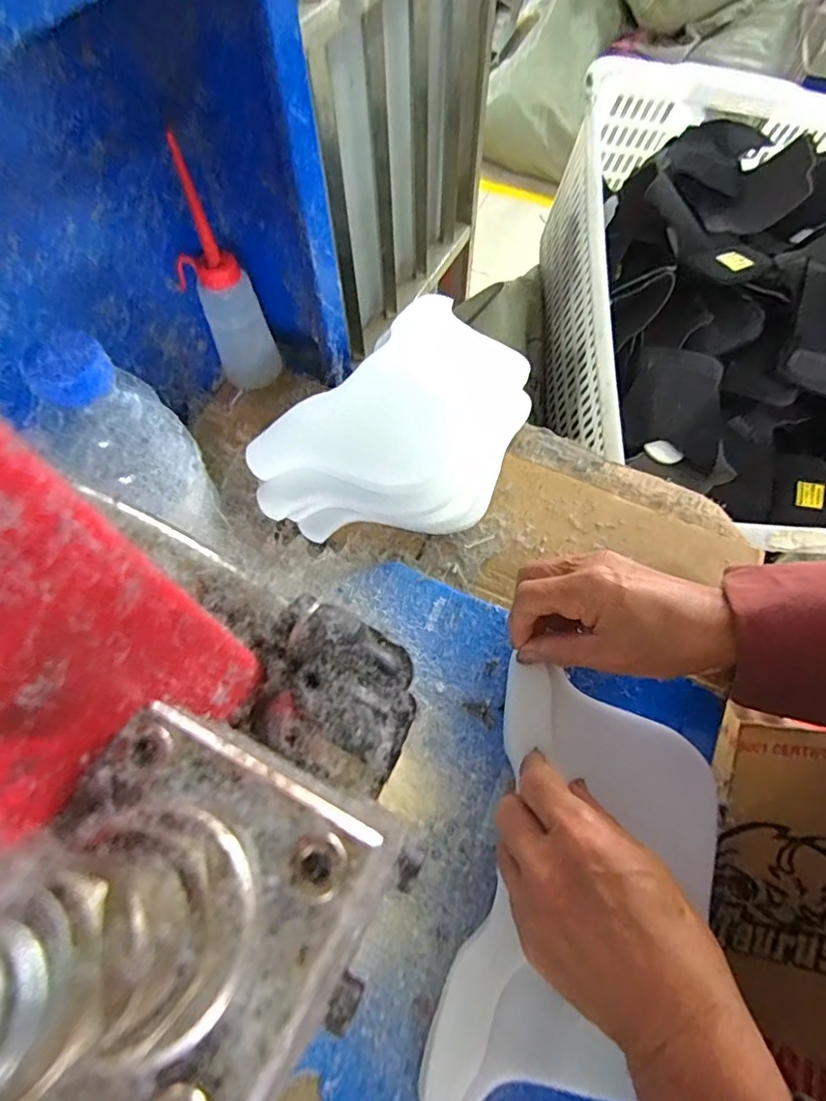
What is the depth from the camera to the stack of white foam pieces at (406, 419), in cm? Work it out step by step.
Edges: (305, 538), (519, 353)
Actual span across the line of sight ~ 23.4 cm
Span in pixels = sqrt((519 - 305)**2 + (538 - 353)**2) = 283 px
Focal length ~ 550 px
Distance = focal length * actual span / span in pixels = 550 * 23.4 / 283 = 45.5 cm
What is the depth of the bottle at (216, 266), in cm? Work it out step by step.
Edges: (167, 141), (282, 365)
Actual span across the line of sight ~ 20.3 cm
Span in pixels = sqrt((282 - 167)**2 + (365 - 141)**2) = 252 px
Distance = focal length * actual span / span in pixels = 550 * 20.3 / 252 = 44.3 cm
